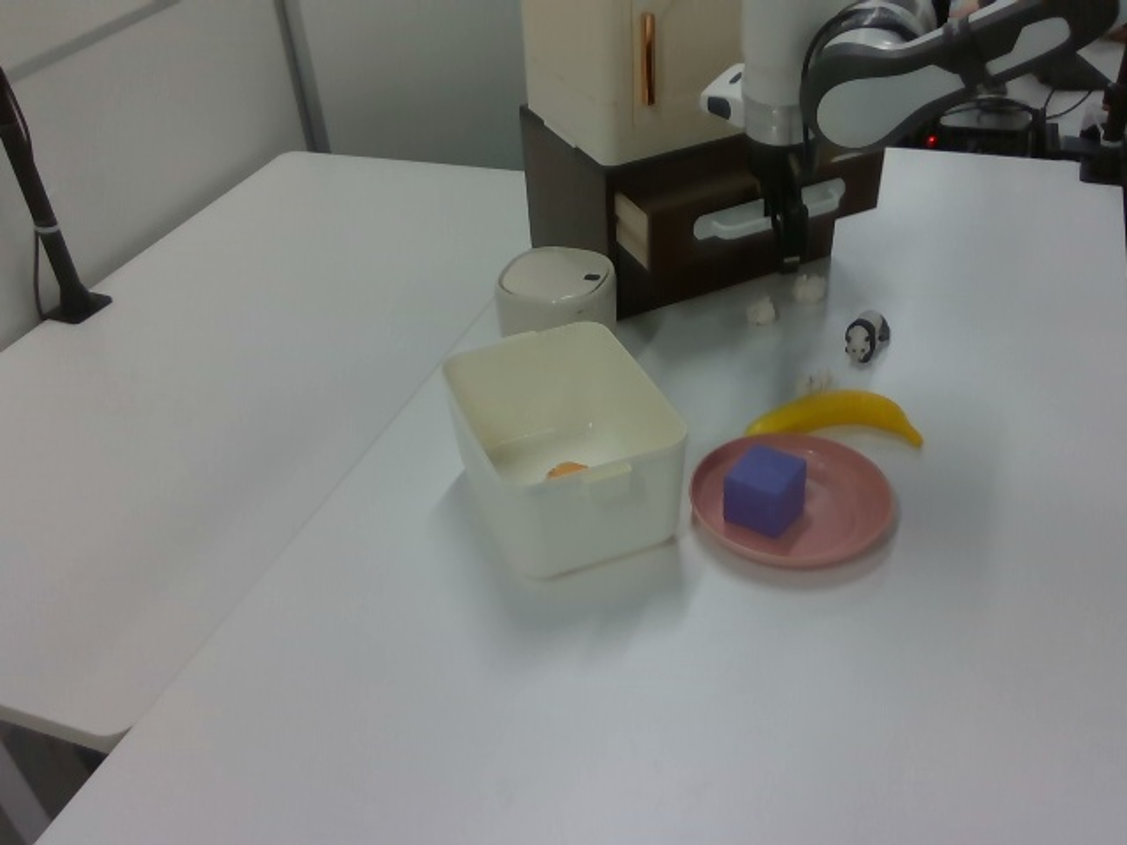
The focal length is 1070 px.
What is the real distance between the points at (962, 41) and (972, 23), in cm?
1.5
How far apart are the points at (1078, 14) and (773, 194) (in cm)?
37.6
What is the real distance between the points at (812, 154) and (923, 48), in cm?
23.0
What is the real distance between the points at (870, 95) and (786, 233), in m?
0.237
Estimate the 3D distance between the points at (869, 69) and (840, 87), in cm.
2.6
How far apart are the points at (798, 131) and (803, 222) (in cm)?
10.1
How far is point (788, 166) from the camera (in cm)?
110.9
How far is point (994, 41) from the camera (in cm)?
86.0
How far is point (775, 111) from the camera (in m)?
1.052
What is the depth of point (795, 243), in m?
1.160
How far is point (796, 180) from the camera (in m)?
1.124
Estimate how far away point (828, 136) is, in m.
0.956
